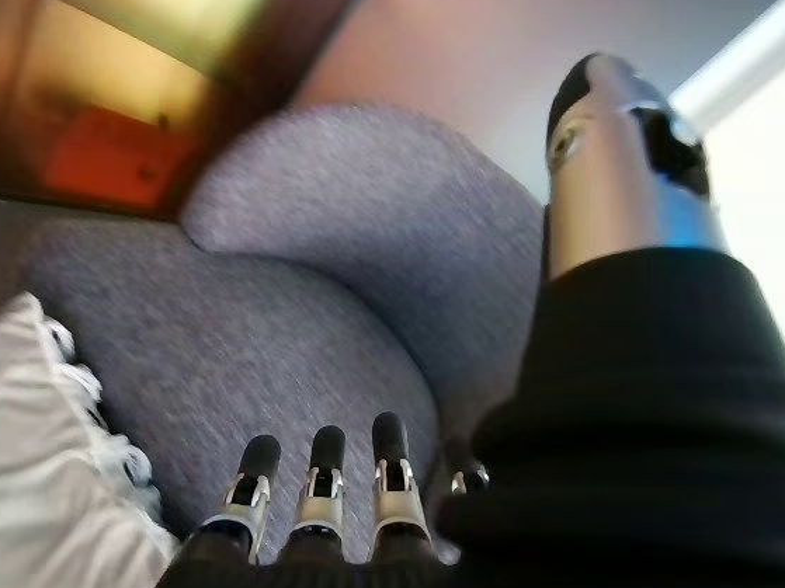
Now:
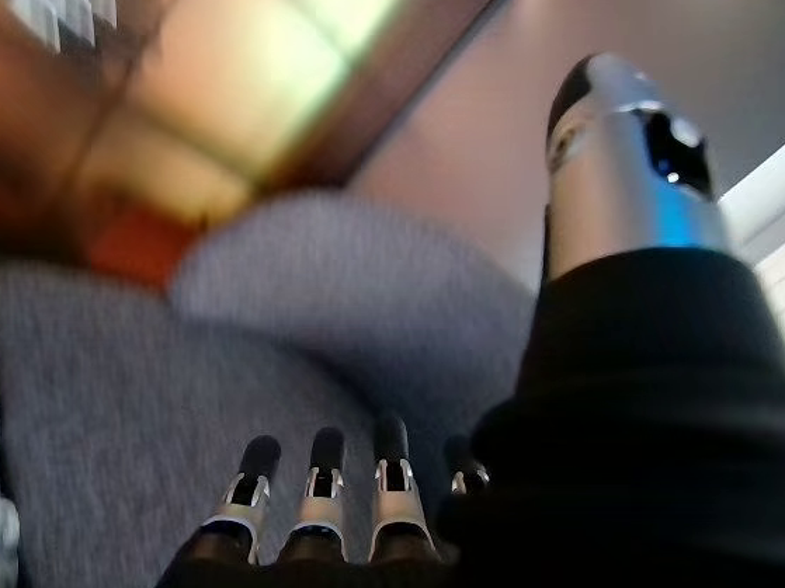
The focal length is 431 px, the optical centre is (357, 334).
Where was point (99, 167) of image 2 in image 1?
[40, 74]
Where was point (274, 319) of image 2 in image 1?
[287, 241]
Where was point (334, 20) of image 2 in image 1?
out of view
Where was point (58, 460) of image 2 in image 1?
[175, 410]
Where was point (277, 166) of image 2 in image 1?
[234, 50]
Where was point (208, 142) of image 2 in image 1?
[158, 29]
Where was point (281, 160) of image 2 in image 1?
[240, 44]
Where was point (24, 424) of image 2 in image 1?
[130, 383]
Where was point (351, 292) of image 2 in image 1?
[356, 205]
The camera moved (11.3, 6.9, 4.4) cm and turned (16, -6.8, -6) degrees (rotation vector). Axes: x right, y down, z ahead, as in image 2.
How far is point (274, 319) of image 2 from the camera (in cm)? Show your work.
Same point in image 1: (287, 241)
Lens distortion: small
Corrected for the turn = (287, 241) rotated by (-16, 6.8, 6) degrees = (343, 359)
Shift in x = 343 − 274 = 69 px
Pixels from centre = 343 − 357 = -14 px
Depth = (focal length × move right − pixels from centre × move ahead) ÷ shift = (431 × 11.3 − (-14) × 4.4) ÷ 69 = (4870.3 − (-61.6)) ÷ 69 = 4931.9 ÷ 69 = 71.5 cm
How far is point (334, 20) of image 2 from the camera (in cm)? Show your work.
Same point in image 1: out of view, so can't triangulate
Depth ≈ 95.9 cm
